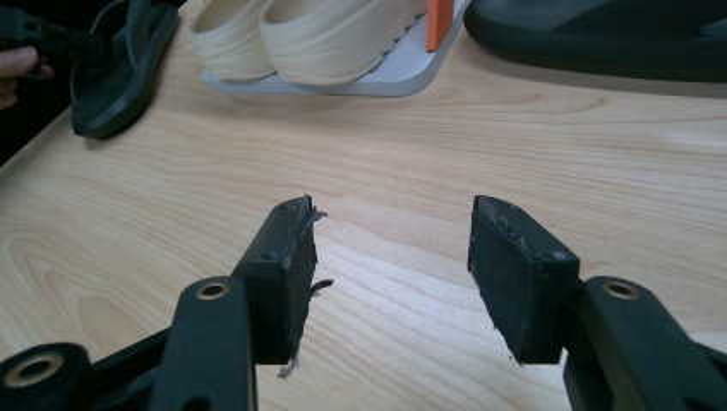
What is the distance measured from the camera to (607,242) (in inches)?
6.11

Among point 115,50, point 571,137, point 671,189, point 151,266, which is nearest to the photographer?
point 671,189

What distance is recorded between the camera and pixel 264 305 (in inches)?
2.85

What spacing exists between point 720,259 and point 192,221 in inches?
10.95

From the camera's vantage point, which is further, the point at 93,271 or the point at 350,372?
the point at 93,271

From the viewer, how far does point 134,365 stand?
6.4 centimetres

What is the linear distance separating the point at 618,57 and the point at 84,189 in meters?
0.418

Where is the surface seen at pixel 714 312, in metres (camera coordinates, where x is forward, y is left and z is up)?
(0.130, -0.123, -0.038)

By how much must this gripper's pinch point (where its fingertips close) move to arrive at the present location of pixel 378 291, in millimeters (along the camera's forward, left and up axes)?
(66, 1, -35)

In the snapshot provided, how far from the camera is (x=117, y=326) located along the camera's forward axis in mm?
225

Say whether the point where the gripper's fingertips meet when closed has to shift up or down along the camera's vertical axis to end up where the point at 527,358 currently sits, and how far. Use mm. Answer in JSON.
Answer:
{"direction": "down", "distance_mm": 25}

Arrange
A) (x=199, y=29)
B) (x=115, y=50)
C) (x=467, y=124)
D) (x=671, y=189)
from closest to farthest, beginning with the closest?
(x=671, y=189), (x=467, y=124), (x=199, y=29), (x=115, y=50)

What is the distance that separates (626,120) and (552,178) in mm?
49

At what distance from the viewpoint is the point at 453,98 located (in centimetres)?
23.8

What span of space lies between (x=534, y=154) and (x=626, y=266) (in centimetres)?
7.0

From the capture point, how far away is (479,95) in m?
0.232

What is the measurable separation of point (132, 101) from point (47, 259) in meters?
0.171

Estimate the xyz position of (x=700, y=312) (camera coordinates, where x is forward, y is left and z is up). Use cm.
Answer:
(13.1, -11.9, -3.8)

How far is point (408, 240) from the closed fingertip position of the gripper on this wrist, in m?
0.079

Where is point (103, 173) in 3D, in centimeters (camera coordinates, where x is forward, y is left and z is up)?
(34.4, 24.0, 2.9)

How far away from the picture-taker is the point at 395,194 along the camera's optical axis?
21.0 centimetres

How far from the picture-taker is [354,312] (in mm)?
177

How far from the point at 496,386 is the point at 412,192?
0.103 m

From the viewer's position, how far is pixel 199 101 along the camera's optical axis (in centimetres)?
36.0

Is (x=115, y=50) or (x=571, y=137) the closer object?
(x=571, y=137)

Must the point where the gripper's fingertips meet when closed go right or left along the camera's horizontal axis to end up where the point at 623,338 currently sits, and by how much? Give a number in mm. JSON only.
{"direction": "right", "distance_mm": 30}

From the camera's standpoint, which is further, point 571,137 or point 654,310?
point 571,137
